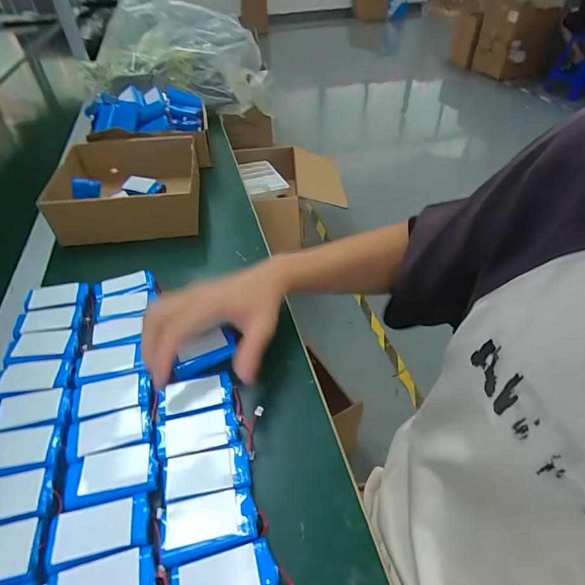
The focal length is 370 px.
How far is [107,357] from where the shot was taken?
1.204 ft

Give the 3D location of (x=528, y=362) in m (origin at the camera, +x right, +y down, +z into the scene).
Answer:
(0.142, 0.042, 0.219)

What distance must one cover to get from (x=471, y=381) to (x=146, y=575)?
264mm

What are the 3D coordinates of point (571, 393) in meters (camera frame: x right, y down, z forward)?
(0.148, 0.054, 0.195)

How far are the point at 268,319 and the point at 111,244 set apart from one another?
0.30 metres

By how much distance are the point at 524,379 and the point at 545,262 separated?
0.232 feet

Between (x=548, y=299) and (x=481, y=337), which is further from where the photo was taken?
(x=481, y=337)

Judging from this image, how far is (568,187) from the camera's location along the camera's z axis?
0.21 metres

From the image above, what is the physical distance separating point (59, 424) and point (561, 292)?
1.281 feet

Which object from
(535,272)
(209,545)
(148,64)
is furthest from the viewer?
(148,64)

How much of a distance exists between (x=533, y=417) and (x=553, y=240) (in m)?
0.10

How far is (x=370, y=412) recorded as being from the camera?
1.06 m

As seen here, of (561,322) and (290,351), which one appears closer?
(561,322)

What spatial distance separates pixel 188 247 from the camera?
1.786ft

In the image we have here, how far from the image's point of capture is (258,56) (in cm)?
89.1

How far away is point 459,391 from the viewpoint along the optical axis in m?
0.29

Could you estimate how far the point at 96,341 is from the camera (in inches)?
15.08

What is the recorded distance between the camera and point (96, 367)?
36.0 centimetres

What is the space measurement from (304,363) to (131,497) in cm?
19.0

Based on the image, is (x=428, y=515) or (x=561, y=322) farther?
(x=428, y=515)

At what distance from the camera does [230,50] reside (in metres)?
0.83

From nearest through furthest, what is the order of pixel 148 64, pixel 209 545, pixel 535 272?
pixel 535 272 < pixel 209 545 < pixel 148 64

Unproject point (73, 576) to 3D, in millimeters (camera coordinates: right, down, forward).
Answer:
(-145, 188, 242)
